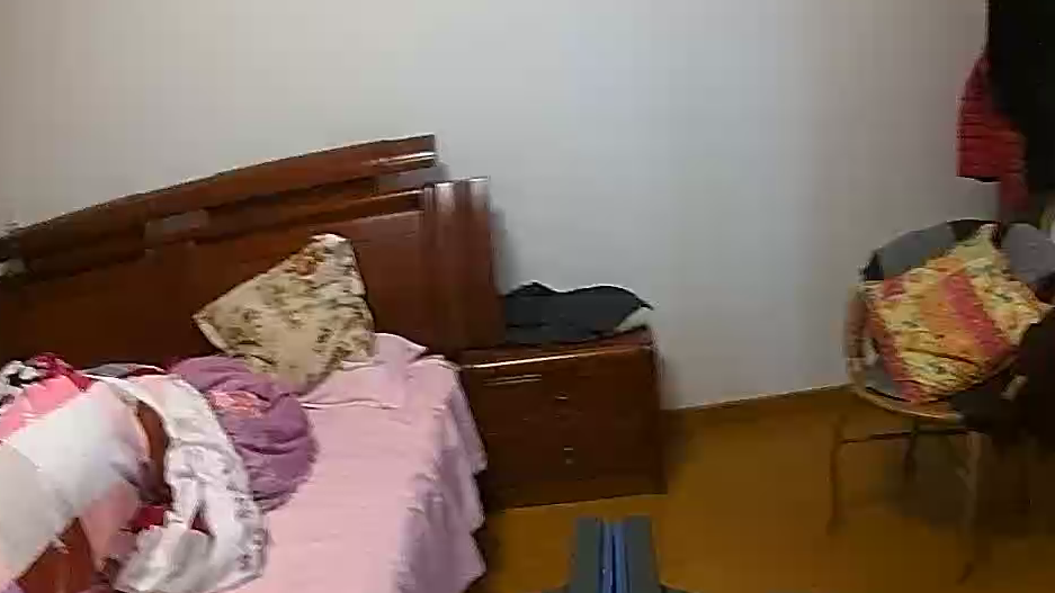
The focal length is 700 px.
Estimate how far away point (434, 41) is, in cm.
193.7
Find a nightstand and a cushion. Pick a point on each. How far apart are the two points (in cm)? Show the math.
Nightstand: pixel (568, 416), depth ≈ 190.1 cm
Cushion: pixel (298, 320), depth ≈ 169.5 cm
Offset in the image plane ≈ 74.7 cm
Depth offset = 190.1 - 169.5 = 20.6 cm
Distance = sqrt(offset in the image plane^2 + depth offset^2) = sqrt(74.7^2 + 20.6^2) = 77.5 cm
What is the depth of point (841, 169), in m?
2.20
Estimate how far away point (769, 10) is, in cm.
201.8
